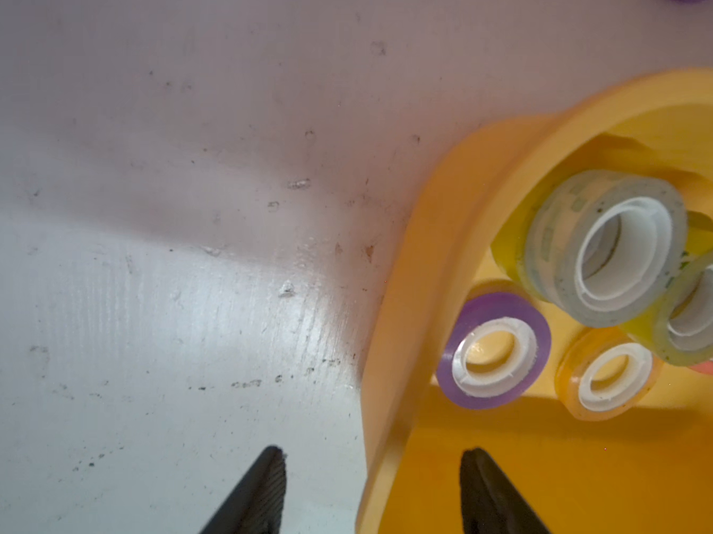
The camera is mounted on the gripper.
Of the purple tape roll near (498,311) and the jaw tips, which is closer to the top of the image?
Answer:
The purple tape roll near (498,311) is closer to the top edge than the jaw tips.
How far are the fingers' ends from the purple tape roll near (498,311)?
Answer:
Around 0.084 meters to the purple tape roll near (498,311).
